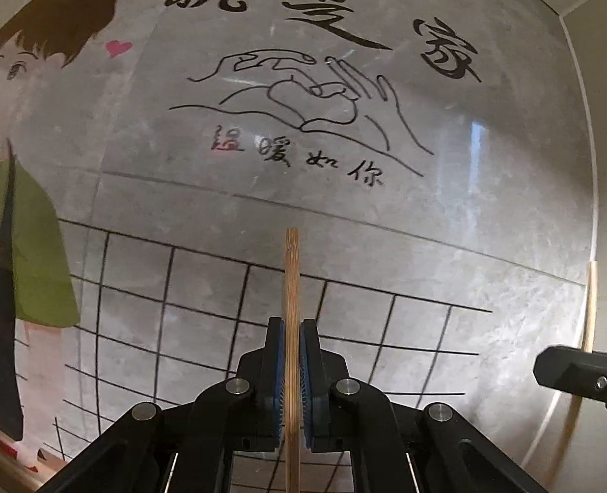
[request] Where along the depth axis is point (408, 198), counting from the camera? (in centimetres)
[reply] 16.0 cm
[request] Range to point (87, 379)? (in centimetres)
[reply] 13.7 cm
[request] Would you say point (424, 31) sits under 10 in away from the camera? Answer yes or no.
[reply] Yes
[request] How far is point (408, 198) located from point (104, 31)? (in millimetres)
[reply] 227 mm
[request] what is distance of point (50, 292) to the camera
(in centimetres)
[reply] 13.3 cm
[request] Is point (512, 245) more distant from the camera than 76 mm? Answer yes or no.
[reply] Yes
